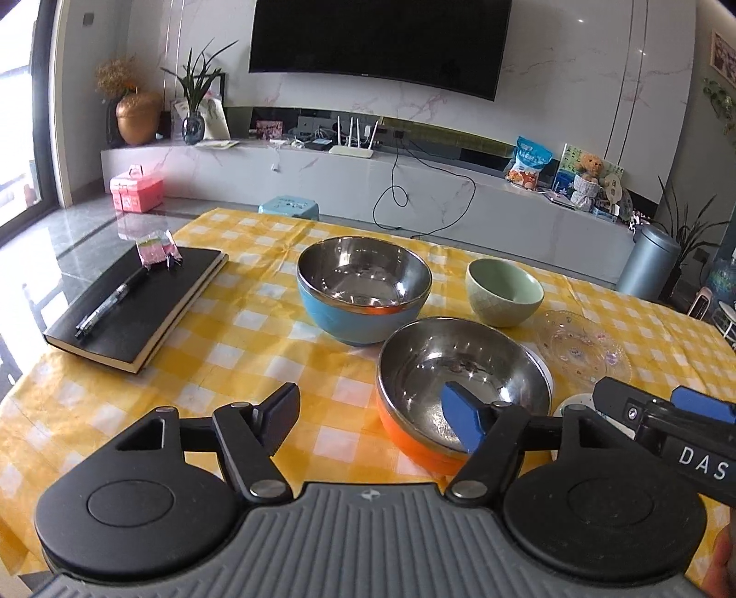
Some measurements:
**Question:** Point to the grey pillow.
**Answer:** No grey pillow visible

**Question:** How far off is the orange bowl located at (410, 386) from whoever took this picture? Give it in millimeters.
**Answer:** 245 mm

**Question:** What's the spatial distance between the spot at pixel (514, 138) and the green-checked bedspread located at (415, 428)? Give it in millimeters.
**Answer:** Not in view

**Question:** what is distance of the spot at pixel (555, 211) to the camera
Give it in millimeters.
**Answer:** 1397 mm

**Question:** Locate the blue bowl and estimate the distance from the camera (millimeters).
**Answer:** (364, 290), 346 mm

